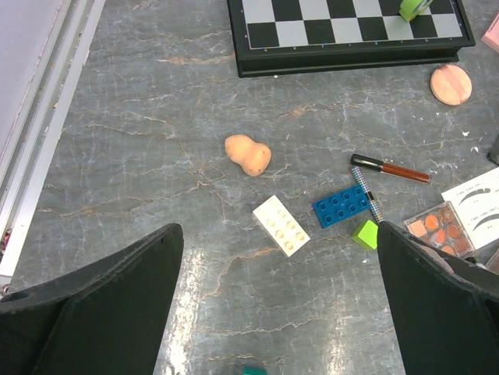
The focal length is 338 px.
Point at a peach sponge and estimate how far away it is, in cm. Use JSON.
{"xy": [249, 155], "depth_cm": 37.0}
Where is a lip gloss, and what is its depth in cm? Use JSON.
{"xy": [391, 168], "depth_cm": 41.4}
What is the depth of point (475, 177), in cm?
43.8
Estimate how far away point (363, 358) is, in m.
0.37
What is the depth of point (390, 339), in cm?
37.7
